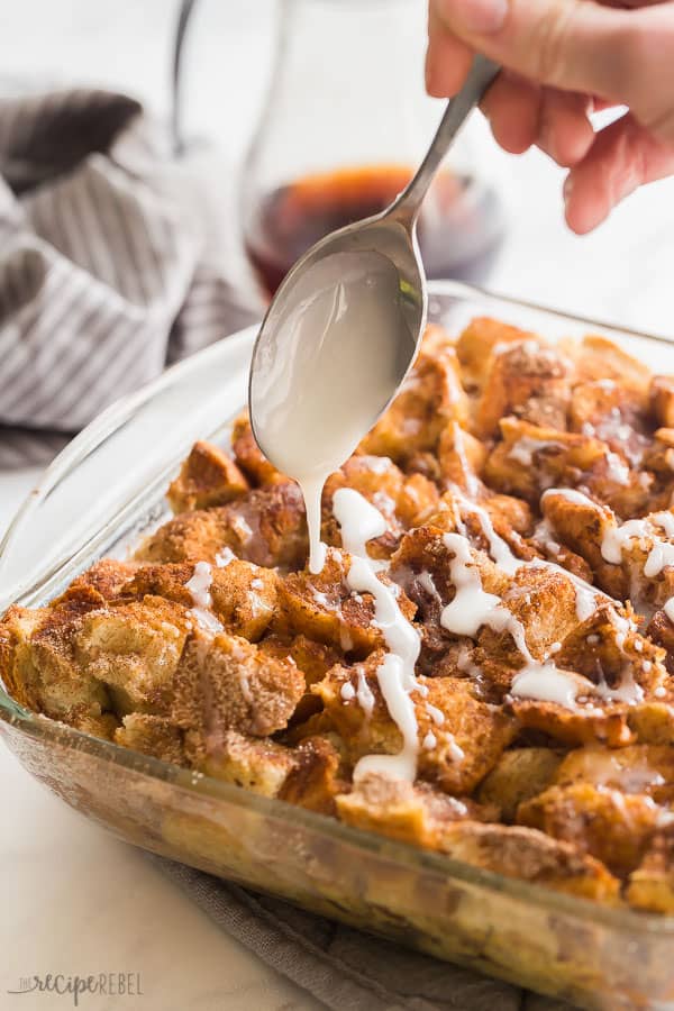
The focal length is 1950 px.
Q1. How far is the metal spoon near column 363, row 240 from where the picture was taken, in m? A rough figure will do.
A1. About 0.52 metres.

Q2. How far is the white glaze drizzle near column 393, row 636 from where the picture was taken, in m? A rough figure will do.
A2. About 0.48 metres.

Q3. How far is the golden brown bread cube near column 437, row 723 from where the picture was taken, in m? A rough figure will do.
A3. About 0.46 metres.

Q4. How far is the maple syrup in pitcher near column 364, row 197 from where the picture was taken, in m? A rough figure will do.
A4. About 0.68 metres.

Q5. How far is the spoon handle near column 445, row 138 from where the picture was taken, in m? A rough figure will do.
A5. About 0.51 metres.

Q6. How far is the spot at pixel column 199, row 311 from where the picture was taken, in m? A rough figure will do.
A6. About 0.70 metres.

